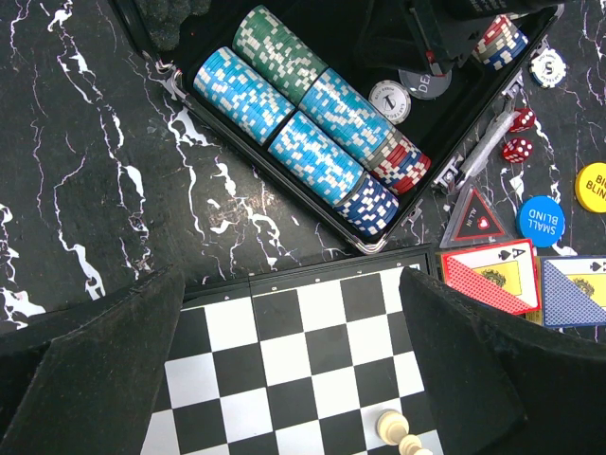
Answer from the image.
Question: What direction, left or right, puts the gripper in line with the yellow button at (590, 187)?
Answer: Right

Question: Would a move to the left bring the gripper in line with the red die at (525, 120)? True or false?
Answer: False

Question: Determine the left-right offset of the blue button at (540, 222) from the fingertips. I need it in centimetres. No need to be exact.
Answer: Right 24 centimetres

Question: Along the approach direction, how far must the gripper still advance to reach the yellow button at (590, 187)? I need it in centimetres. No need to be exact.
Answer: Around 19 centimetres

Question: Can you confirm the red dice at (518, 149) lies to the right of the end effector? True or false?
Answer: True

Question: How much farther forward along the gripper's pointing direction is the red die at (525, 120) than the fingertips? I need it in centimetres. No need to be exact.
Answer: Around 22 centimetres

